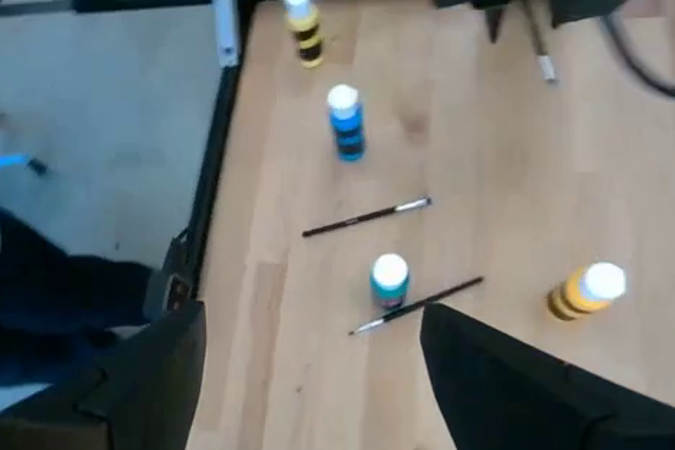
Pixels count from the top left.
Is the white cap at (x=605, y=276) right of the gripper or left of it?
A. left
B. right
B
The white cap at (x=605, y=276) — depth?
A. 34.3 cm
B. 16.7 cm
A
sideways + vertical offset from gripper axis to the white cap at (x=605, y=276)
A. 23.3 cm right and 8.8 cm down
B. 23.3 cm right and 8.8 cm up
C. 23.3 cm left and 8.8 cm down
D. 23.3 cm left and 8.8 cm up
A
